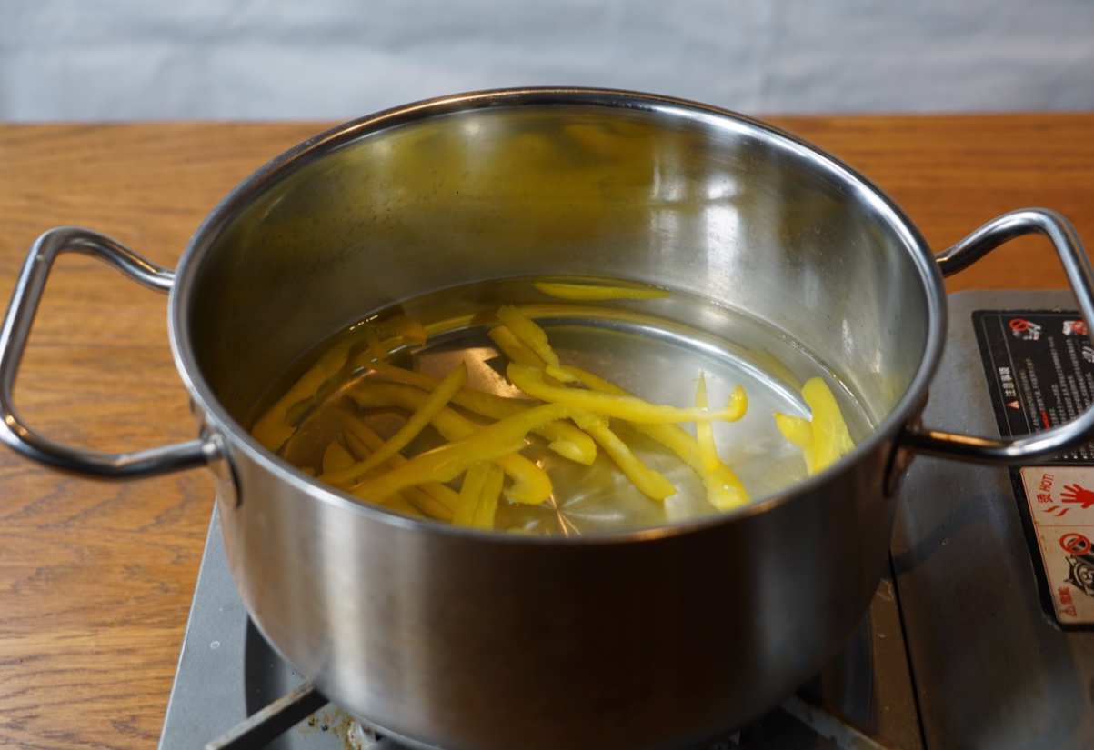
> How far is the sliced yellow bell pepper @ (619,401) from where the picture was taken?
Looks like 545 millimetres.
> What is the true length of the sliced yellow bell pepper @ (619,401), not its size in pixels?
Somewhere around 74 millimetres.
